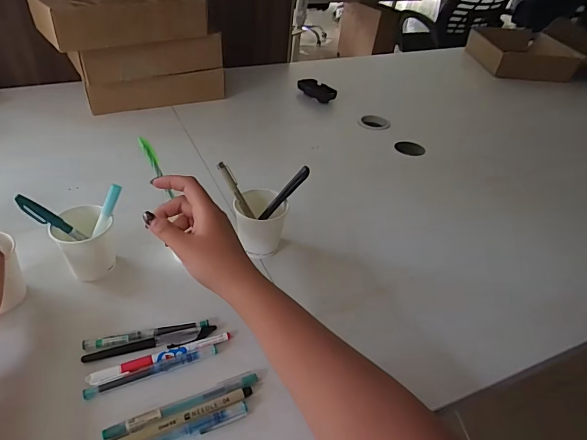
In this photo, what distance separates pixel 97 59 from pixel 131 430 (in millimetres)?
680

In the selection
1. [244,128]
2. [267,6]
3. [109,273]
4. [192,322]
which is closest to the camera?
[192,322]

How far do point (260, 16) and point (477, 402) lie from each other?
1.389 meters

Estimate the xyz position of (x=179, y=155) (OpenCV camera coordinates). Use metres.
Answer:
(-0.217, -0.122, 0.736)

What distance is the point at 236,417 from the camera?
36.1 centimetres

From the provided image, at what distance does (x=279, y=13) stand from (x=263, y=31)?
0.061 metres

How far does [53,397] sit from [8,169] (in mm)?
433

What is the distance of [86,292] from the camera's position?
457mm

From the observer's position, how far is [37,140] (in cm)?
69.3

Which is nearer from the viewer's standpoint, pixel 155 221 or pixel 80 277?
pixel 155 221

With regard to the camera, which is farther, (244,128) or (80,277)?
(244,128)

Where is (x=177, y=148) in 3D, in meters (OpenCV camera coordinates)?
(-0.221, -0.135, 0.741)

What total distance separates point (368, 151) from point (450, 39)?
1.630 metres

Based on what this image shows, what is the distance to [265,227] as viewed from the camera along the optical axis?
0.521 m

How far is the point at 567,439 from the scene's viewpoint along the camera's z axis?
1.205 metres

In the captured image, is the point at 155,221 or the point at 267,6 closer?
the point at 155,221

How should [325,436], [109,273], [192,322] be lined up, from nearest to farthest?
[325,436], [192,322], [109,273]

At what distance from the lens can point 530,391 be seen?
49.61 inches

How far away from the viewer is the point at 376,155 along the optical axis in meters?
0.895

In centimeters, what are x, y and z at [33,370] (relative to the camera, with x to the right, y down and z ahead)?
(-25.6, 14.7, 37.4)

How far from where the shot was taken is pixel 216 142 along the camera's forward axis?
36.74 inches

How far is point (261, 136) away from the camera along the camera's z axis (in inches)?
38.54

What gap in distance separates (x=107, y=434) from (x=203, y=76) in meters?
0.745
